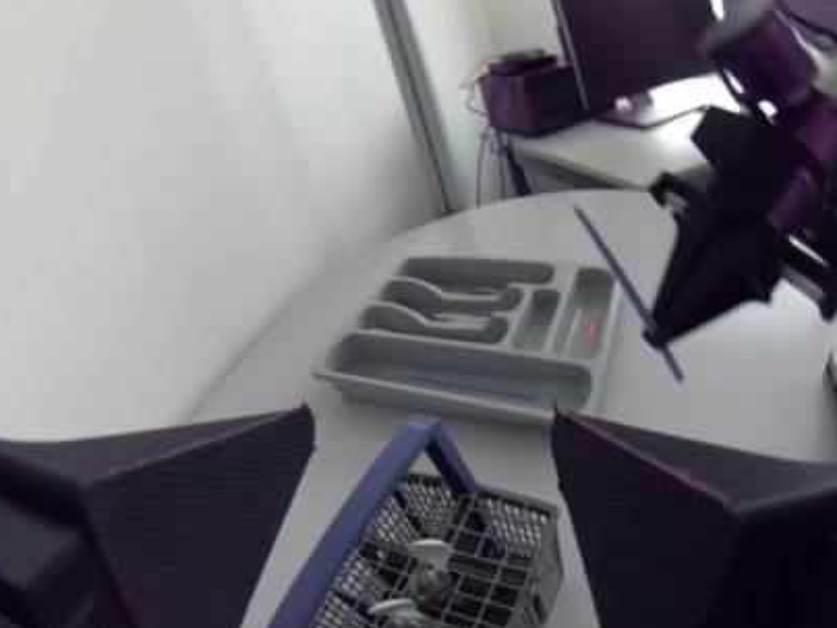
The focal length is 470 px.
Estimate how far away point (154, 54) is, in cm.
57.6
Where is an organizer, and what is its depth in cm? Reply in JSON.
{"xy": [518, 357], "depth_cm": 54.1}
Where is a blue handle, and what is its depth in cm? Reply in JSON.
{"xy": [421, 438], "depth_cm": 25.7}
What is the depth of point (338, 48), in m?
1.01
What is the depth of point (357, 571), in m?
0.29
